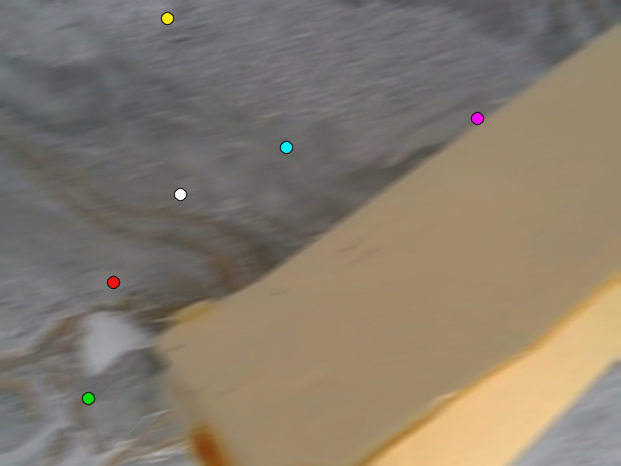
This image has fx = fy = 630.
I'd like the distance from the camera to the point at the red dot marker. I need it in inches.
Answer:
7.5 in.
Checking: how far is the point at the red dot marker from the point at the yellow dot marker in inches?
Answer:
3.4 in.
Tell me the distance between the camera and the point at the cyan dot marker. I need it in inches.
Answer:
8.3 in.
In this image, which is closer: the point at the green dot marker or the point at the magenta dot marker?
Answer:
The point at the green dot marker.
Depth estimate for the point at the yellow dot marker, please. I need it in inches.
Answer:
8.1 in.
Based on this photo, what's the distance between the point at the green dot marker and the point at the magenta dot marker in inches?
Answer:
6.5 in.
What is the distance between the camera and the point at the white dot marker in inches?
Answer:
7.9 in.
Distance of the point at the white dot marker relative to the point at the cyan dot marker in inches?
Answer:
1.5 in.
